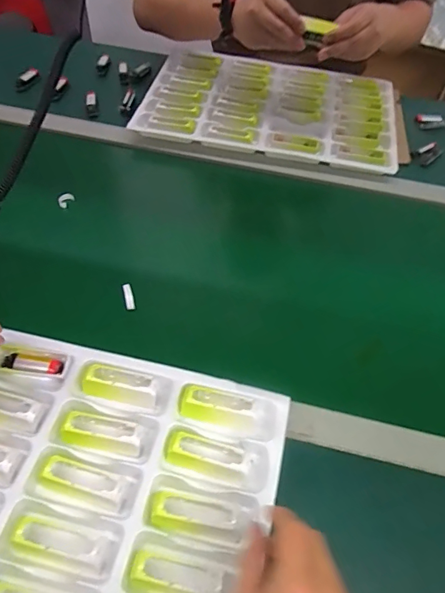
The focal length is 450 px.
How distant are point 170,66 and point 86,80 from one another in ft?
0.56

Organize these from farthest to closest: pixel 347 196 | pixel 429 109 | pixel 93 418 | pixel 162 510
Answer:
pixel 429 109
pixel 347 196
pixel 93 418
pixel 162 510

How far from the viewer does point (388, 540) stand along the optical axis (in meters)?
0.46

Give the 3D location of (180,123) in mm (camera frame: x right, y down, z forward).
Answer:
(-73, -298, 776)

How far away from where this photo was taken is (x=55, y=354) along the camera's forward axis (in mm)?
494

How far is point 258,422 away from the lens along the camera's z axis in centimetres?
47.8

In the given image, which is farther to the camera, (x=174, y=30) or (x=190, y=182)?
(x=174, y=30)

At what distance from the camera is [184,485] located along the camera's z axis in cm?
42.7

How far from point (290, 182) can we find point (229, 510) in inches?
20.96

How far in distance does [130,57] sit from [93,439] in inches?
32.36

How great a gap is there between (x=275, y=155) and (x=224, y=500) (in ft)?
1.81

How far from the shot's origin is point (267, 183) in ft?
2.49

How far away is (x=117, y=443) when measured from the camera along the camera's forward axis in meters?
0.44

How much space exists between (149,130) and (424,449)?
63.7 centimetres

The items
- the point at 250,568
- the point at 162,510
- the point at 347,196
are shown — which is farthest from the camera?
the point at 347,196

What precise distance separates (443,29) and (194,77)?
4.885 feet

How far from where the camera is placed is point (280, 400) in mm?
479

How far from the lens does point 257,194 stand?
75.2 centimetres

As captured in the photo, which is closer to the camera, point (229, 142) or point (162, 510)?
point (162, 510)

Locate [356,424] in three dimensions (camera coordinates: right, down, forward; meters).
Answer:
(0.146, 0.140, 0.489)

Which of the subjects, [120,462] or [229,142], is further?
[229,142]

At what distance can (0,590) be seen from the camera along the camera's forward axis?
360 mm

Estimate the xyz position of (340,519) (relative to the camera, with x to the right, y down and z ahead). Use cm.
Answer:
(12.7, 24.0, 48.2)
